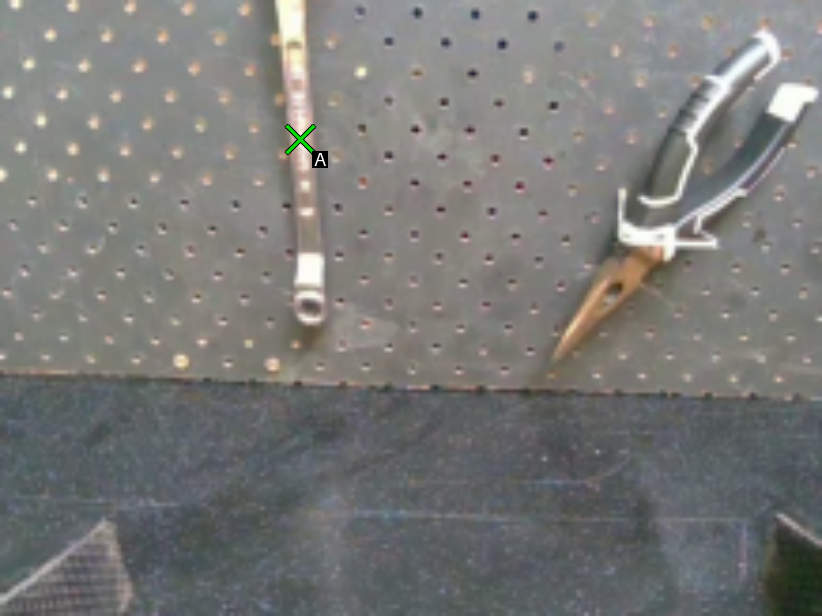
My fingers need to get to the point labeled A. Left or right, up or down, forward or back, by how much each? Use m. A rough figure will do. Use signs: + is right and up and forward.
(-0.07, +0.01, +0.25)
